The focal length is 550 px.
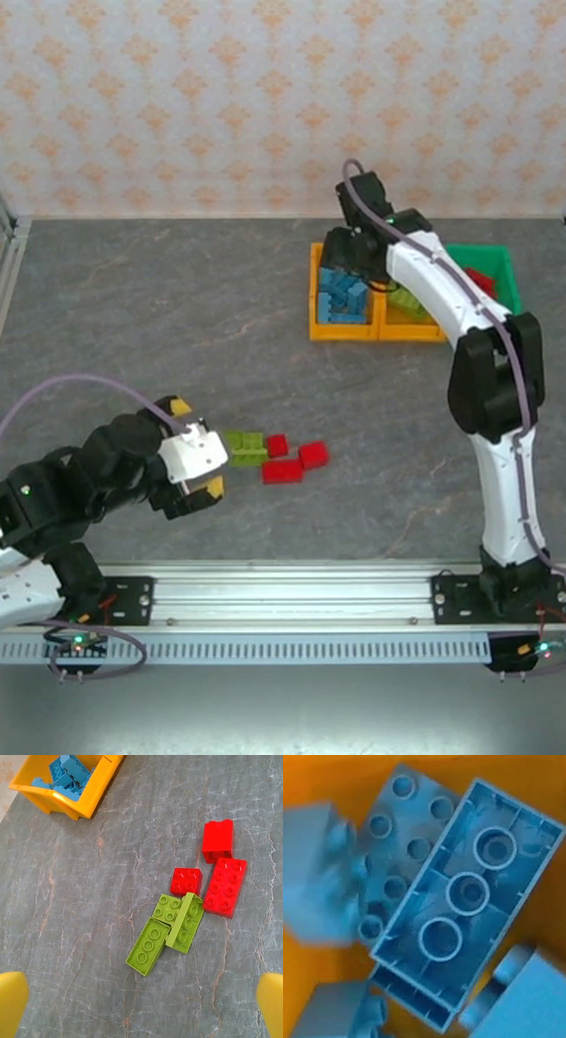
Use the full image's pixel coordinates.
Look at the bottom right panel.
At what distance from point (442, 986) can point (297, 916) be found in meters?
0.048

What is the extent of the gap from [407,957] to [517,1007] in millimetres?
40

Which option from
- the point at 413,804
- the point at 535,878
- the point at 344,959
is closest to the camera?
the point at 535,878

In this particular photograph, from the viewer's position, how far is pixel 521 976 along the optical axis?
14.7 centimetres

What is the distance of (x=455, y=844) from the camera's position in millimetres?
170

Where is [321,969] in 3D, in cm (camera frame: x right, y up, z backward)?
(-3.7, -2.6, -20.4)

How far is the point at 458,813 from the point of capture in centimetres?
16.7

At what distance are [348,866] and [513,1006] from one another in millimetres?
66

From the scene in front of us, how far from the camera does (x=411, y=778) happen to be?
0.620 feet

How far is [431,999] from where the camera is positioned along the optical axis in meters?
0.180

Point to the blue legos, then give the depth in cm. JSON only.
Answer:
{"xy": [469, 896], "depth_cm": 16.9}

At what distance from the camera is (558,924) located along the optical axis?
0.666ft

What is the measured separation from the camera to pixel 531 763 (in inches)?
7.81

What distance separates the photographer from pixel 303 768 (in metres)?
0.175

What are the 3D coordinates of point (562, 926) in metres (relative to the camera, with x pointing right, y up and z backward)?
(0.050, -0.010, -0.203)

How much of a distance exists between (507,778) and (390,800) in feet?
0.149

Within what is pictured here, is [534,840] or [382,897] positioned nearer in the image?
[534,840]

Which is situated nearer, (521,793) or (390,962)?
(390,962)
